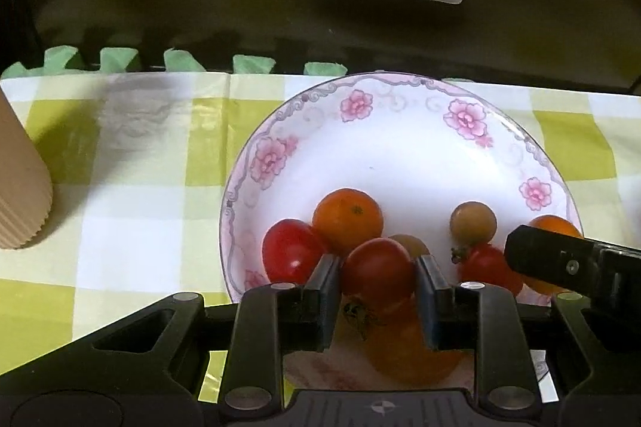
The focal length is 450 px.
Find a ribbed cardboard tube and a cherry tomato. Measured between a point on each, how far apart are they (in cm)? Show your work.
Ribbed cardboard tube: at (13, 202), depth ≈ 15.2 cm
Cherry tomato: at (378, 275), depth ≈ 16.9 cm
Gap in the image plane ≈ 16.9 cm
Depth gap = 16.9 - 15.2 = 1.7 cm
Straight-line distance = √(gap in the image plane² + depth gap²) = √(16.9² + 1.7²) = 17.0 cm
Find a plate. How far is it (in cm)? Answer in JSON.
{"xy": [418, 143], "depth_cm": 25.7}
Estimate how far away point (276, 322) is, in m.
0.086
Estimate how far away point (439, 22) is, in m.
0.266
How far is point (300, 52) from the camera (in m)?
0.277
